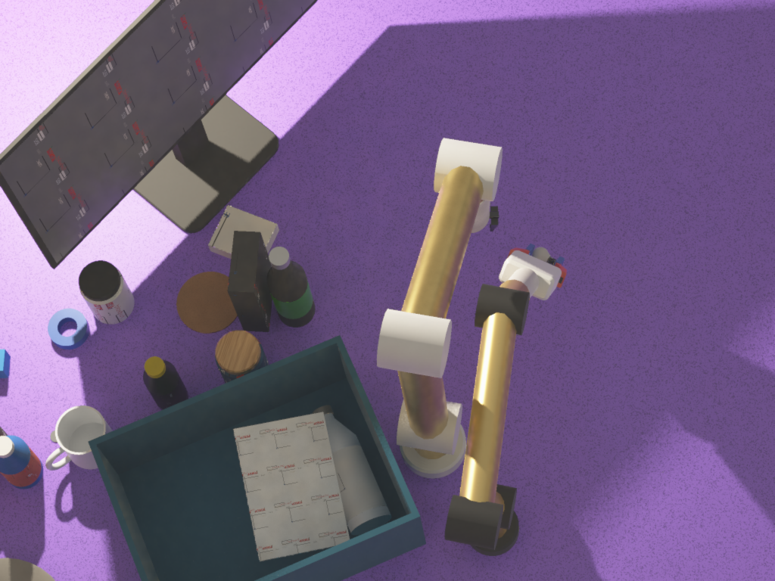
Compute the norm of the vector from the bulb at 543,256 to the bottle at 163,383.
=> About 0.60m
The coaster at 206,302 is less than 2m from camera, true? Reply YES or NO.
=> NO
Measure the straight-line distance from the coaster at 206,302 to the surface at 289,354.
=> About 0.16m
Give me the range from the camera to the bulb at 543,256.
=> About 3.05m
